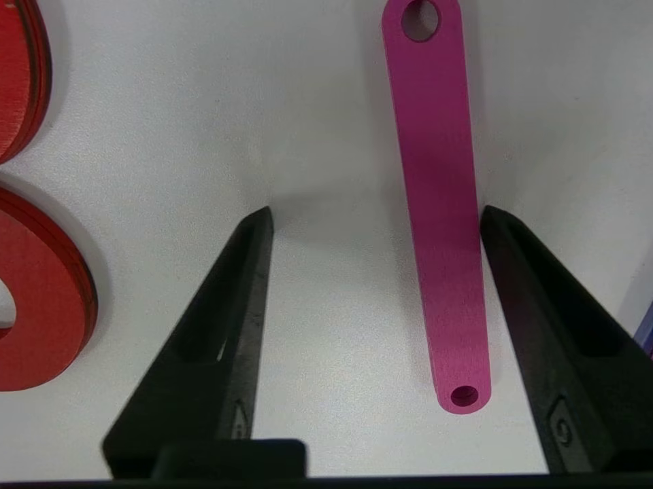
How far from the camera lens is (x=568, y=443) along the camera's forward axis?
0.244 feet

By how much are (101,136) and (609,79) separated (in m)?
0.132

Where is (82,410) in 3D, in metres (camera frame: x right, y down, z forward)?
(-0.087, 0.059, 0.160)

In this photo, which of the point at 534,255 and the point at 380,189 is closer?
the point at 534,255

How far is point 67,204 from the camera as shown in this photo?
0.127m

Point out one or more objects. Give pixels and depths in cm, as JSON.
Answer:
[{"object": "white table", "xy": [324, 102], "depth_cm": 11.2}]

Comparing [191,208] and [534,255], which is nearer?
[534,255]

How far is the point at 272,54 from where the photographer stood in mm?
107

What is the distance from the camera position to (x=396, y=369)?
5.82 inches

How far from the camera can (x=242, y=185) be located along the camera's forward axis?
0.122 m

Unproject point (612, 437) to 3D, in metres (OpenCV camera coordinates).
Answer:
(0.041, 0.028, 0.061)

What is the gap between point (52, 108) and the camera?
115 millimetres

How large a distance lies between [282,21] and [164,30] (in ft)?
0.094

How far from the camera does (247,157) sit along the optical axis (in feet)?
0.389

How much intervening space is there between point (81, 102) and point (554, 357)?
0.124 meters

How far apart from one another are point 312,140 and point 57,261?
0.260 ft

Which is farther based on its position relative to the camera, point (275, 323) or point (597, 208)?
point (275, 323)

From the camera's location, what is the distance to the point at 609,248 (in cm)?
12.6
